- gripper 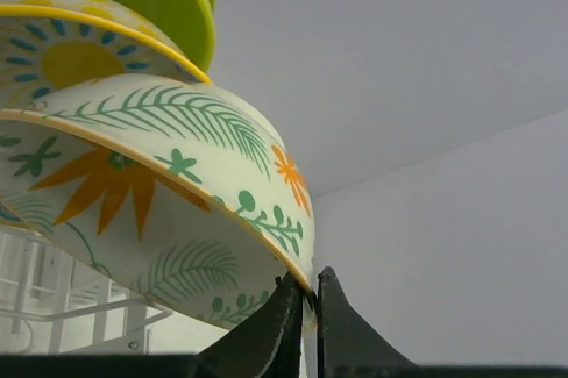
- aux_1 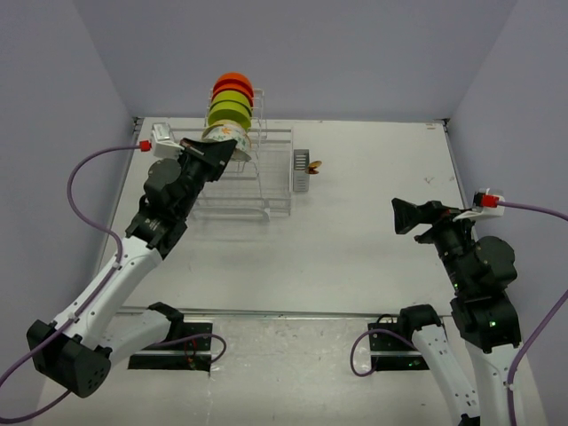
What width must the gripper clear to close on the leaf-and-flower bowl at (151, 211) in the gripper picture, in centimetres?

8.3 cm

